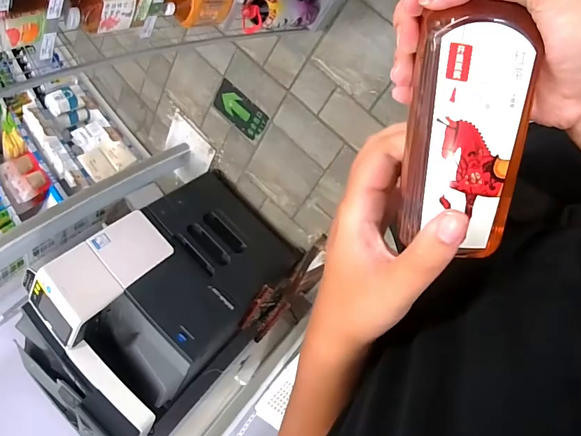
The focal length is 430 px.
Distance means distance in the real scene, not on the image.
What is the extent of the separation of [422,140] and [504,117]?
0.041 metres

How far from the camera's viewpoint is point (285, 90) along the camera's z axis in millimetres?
1606

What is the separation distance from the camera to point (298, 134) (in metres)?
1.670

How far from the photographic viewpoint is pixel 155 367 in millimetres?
1434

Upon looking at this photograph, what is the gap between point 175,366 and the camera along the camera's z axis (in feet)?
4.593

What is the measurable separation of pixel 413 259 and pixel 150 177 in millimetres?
2079

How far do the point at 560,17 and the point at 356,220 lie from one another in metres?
0.159

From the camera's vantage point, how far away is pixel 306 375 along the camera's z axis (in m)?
0.310

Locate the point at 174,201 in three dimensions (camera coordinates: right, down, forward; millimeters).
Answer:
(-474, -61, 1686)

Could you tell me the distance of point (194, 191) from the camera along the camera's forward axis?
171.6cm

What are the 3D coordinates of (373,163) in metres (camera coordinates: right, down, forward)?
(0.049, -0.033, 0.252)

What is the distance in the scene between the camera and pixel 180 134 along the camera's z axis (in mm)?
1981

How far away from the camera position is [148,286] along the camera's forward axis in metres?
1.454

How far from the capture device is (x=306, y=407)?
12.33 inches

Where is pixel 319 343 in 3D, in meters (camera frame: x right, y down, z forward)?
(0.017, 0.085, 0.285)

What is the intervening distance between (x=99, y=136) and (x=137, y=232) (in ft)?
2.881

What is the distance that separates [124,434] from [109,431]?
5.3 cm

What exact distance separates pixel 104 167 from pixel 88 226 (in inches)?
13.02
